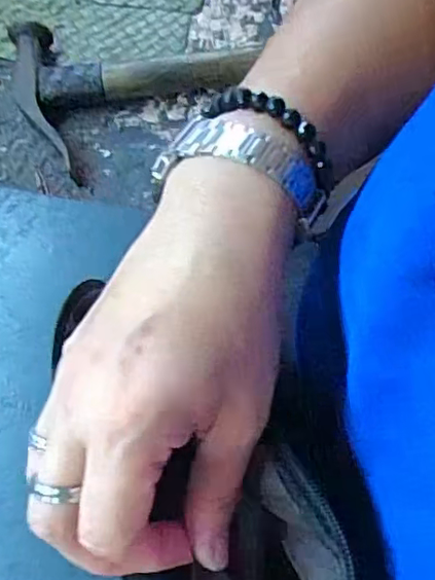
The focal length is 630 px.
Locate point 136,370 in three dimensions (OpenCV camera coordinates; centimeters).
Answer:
(-2.4, 2.5, 19.1)

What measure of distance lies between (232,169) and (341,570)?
142 millimetres

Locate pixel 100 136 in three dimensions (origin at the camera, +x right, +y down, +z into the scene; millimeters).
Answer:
(-81, -106, 454)

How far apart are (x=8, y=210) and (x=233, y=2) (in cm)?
24.7

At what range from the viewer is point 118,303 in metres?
0.211

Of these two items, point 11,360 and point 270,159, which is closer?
point 270,159

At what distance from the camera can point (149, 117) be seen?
457 millimetres

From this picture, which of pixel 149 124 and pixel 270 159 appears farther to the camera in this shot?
pixel 149 124

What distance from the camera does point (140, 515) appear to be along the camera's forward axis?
0.193 metres

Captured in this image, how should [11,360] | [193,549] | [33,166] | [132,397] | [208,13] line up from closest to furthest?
1. [132,397]
2. [193,549]
3. [11,360]
4. [33,166]
5. [208,13]

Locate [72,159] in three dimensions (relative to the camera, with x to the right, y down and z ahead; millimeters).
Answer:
(-98, -88, 443)

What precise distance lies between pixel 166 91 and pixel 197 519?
32.6 cm

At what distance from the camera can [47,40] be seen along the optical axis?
48.2 cm

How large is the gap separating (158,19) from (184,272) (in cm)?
35.8

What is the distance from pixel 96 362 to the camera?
0.649 feet

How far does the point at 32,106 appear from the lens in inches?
17.85

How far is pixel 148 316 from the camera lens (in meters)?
0.198

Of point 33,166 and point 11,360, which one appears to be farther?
point 33,166

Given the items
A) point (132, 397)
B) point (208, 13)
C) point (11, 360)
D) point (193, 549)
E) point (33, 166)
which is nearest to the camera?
point (132, 397)

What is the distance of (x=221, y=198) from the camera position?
0.215m

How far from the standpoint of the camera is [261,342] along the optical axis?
0.206m

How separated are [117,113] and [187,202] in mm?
259

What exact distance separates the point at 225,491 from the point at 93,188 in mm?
275
